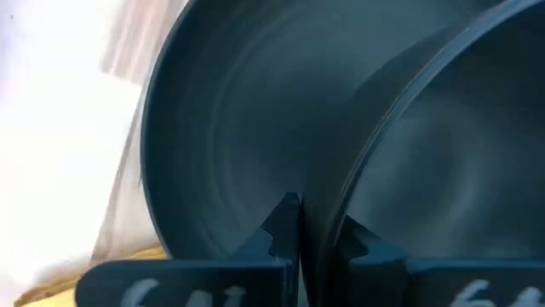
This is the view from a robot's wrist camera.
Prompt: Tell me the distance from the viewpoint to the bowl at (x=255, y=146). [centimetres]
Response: Roughly 14.1 cm from the viewpoint.

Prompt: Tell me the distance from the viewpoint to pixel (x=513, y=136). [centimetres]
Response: Roughly 11.8 cm from the viewpoint.

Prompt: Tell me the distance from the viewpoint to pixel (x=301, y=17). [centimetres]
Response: Roughly 12.5 cm from the viewpoint.

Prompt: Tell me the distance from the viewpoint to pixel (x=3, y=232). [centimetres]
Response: Roughly 13.4 cm from the viewpoint.

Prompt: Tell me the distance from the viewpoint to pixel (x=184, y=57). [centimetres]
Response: Roughly 11.7 cm from the viewpoint.

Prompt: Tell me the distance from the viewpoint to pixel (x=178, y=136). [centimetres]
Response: Roughly 12.8 cm from the viewpoint.

